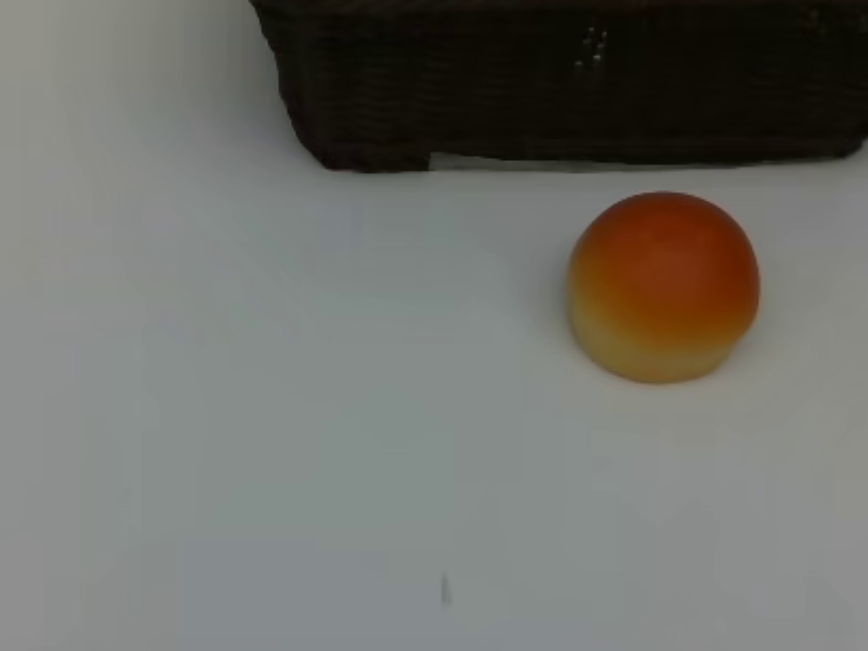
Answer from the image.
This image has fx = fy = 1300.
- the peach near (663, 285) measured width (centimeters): 6.5
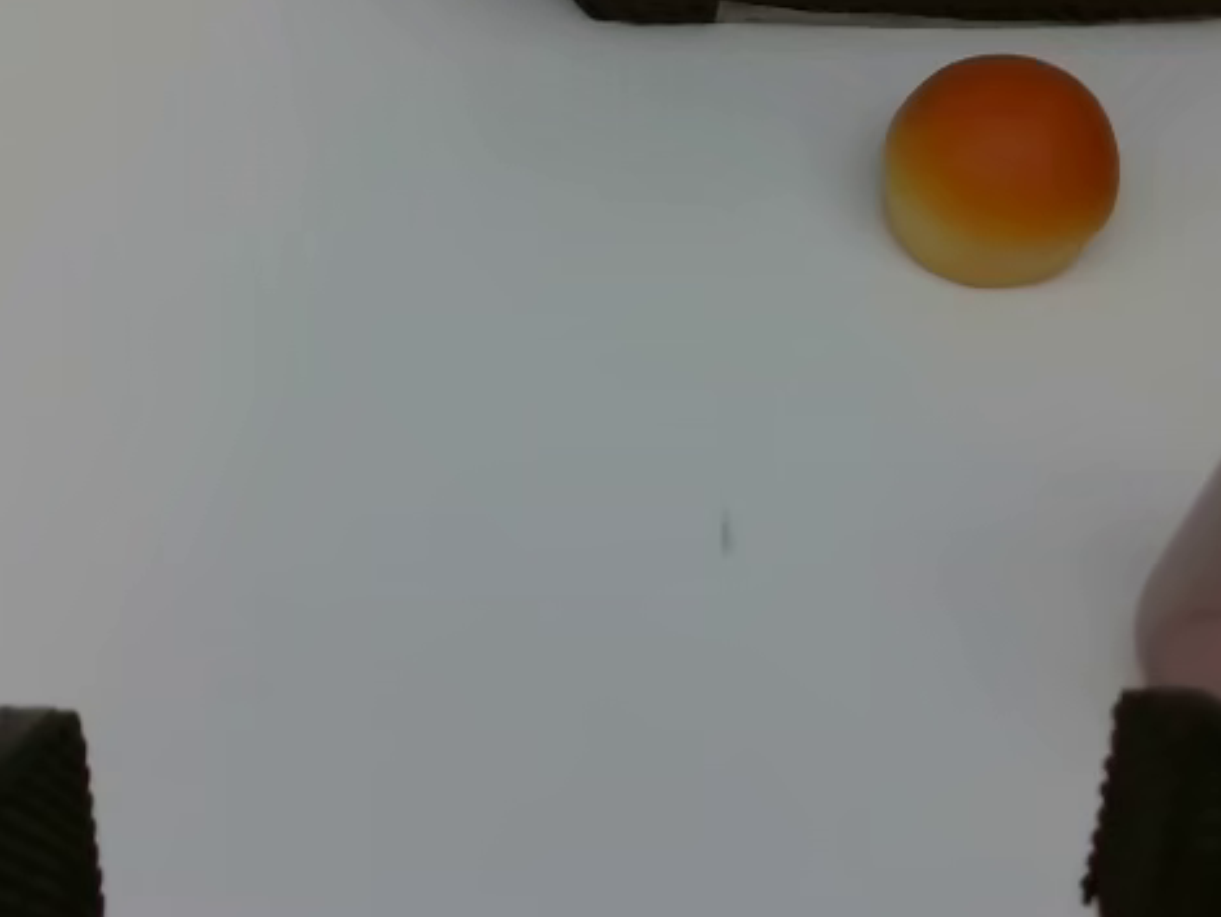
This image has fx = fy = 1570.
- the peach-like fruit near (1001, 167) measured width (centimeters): 6.5
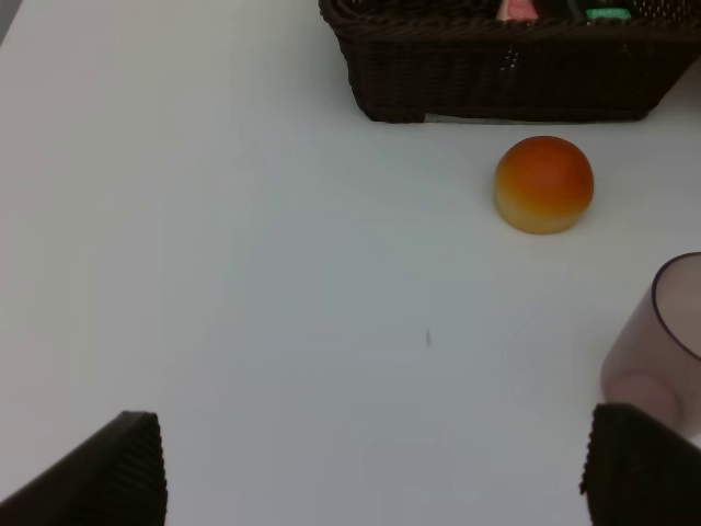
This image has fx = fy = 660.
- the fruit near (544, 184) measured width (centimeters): 6.6
